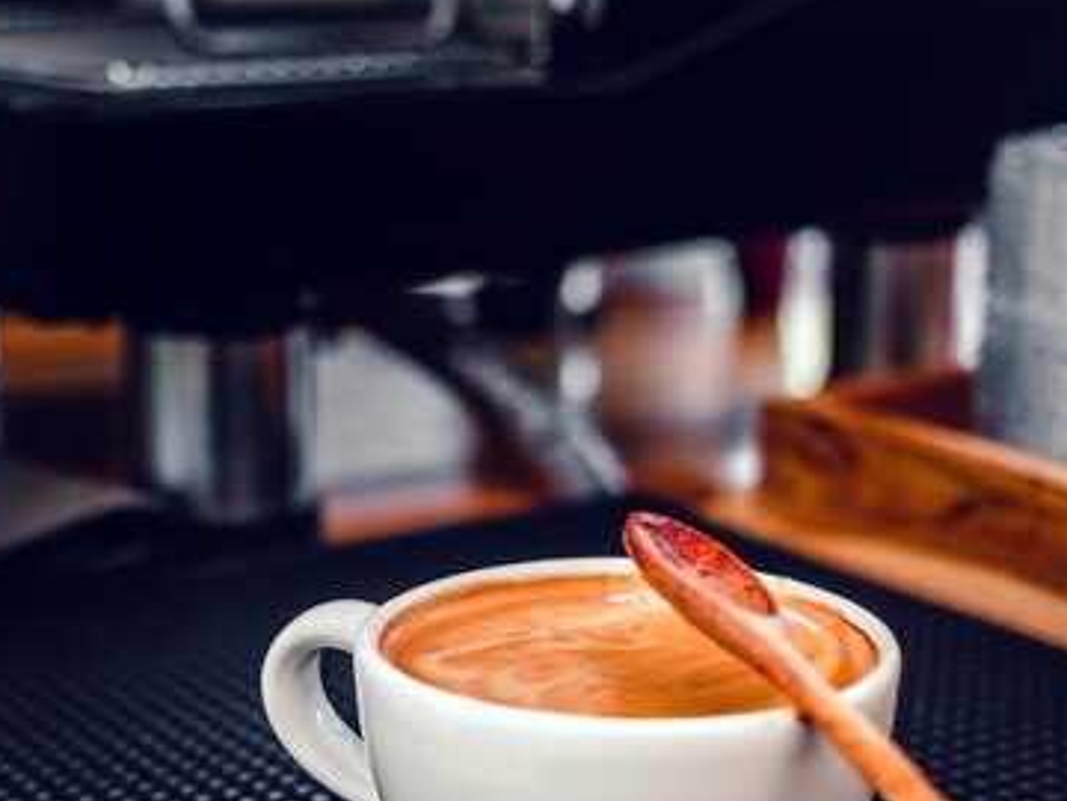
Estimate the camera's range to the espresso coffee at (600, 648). 55 cm.
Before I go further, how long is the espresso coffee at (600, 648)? 9 cm.
